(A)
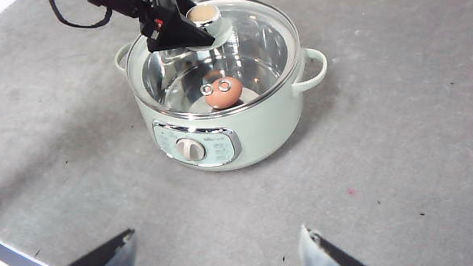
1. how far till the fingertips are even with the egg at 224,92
Approximately 16.7 in.
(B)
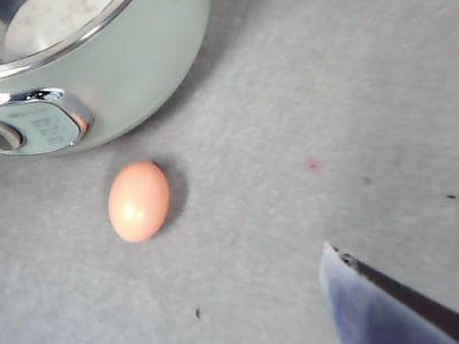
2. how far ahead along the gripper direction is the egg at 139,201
7.9 in ahead.
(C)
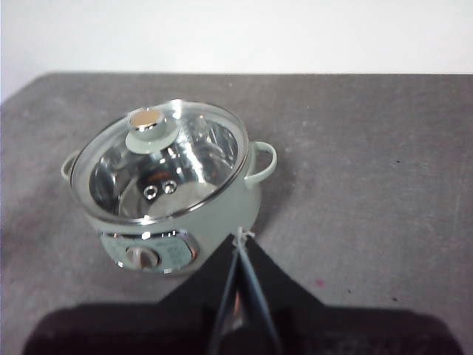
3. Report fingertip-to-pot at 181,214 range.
roughly 9.6 in
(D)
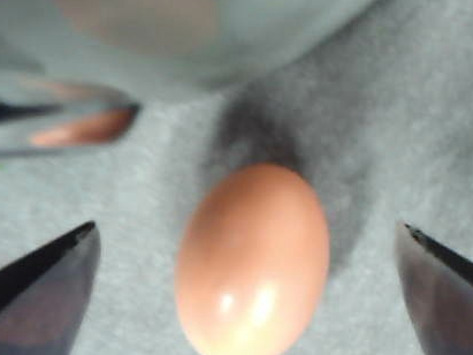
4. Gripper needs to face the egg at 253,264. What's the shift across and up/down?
Move 0.0 in to the left and 0.3 in down.
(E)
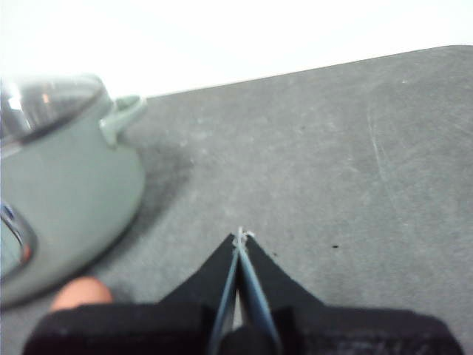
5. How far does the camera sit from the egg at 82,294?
9.7 in from the camera.
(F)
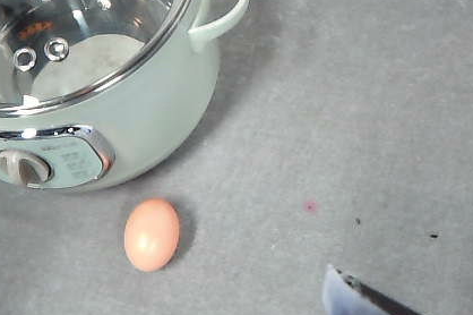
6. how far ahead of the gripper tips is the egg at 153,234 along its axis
Roughly 8.9 in ahead of the tips.
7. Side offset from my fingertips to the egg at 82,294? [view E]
Should be 4.6 in to the left.
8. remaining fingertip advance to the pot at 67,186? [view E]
I'd say 5.4 in.
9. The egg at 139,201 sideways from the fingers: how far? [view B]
Should be 0.5 in to the left.
